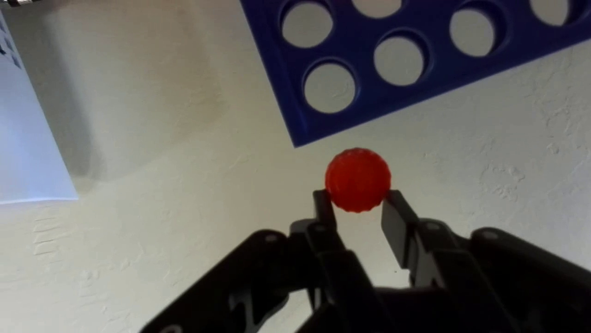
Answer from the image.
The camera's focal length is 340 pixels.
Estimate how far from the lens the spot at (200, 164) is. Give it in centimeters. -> 35.4 centimeters
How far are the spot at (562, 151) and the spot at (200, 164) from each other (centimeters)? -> 36.3 centimeters
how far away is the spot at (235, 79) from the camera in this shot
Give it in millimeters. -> 346 millimeters
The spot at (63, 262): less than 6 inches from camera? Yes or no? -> No
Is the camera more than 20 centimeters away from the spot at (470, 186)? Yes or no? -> Yes
